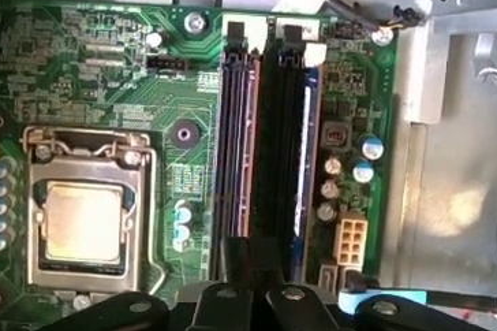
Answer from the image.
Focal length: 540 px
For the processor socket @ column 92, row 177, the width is 0.049 metres.
